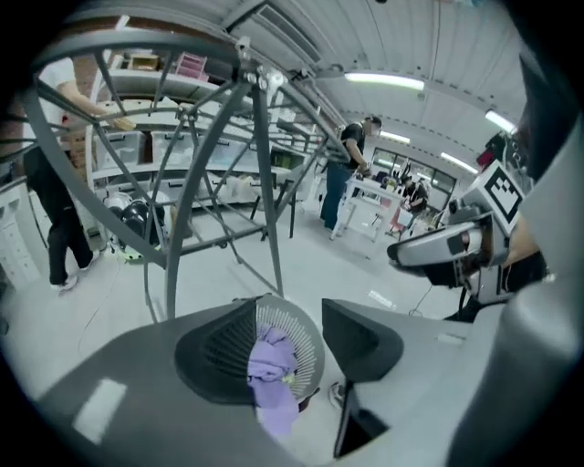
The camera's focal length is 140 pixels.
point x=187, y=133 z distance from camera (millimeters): 886
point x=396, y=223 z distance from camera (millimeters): 2257
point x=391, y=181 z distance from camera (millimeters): 1212
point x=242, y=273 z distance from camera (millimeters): 912
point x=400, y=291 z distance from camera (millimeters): 1065
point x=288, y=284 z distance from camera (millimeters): 917
